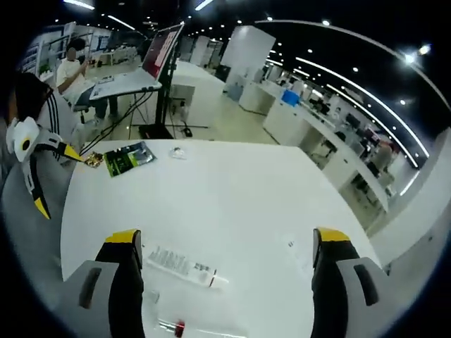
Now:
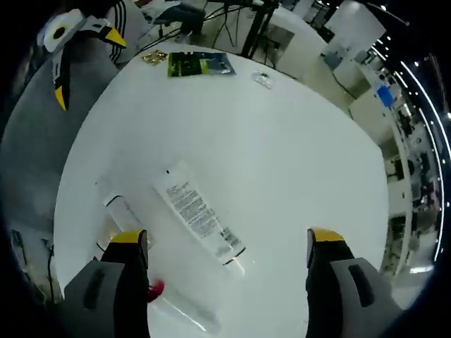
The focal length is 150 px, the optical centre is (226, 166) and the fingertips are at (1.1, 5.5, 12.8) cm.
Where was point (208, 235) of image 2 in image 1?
[188, 271]
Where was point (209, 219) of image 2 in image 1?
[183, 262]
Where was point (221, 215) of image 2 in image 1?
[189, 256]
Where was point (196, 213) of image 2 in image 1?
[174, 262]
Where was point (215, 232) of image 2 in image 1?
[191, 268]
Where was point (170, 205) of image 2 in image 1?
[155, 264]
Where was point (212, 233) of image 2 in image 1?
[189, 269]
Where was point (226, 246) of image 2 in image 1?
[203, 273]
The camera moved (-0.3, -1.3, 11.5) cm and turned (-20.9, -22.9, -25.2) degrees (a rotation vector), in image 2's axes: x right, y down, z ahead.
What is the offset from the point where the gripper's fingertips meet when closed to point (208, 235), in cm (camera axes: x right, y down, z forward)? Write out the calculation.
Match in image 1: (188, 271)
Lens distortion: too large to triangulate
Depth by eye ≈ 17.7 cm
Right of the camera ≈ -2.3 cm
Down from the camera ≈ 8.9 cm
Offset = (right, down, depth) − fingertips = (-2.3, 8.9, 17.7) − (1.1, 5.5, 12.8) = (-3.4, 3.4, 4.9) cm
Between the fingers? no
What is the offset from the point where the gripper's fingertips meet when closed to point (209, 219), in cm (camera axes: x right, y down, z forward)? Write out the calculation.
Match in image 1: (183, 262)
Lens distortion: too large to triangulate
Depth by eye ≈ 18.6 cm
Right of the camera ≈ -2.3 cm
Down from the camera ≈ 6.9 cm
Offset = (right, down, depth) − fingertips = (-2.3, 6.9, 18.6) − (1.1, 5.5, 12.8) = (-3.4, 1.4, 5.8) cm
Between the fingers? no
